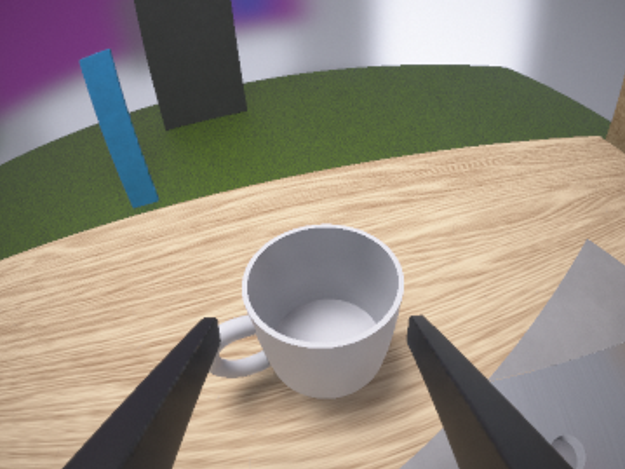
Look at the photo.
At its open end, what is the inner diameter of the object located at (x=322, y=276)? 7.1 cm
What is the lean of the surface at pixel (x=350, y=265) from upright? 2°
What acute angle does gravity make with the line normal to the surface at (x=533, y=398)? 0°
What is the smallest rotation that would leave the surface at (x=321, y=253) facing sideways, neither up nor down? 1°
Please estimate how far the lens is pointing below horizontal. 41°
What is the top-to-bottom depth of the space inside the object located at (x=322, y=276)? 5.9 cm
